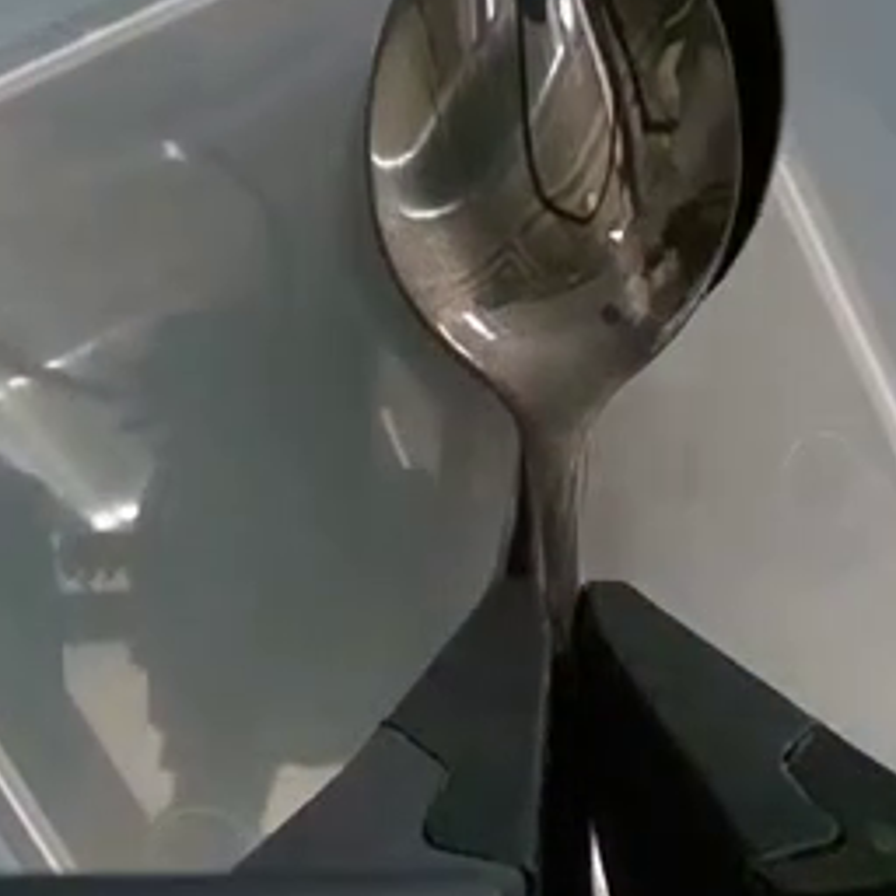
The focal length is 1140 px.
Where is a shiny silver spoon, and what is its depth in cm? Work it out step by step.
Pixel: (558, 92)
Endpoints: (383, 246), (726, 246)
Apparent size = 726 - 383 = 343 px
True size ≈ 3.2 cm
Depth = focal length × true size / apparent size = 1140 × 3.2 / 343 = 10.6 cm
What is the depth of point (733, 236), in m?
0.107
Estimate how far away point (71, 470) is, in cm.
13.0
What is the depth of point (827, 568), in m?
0.150
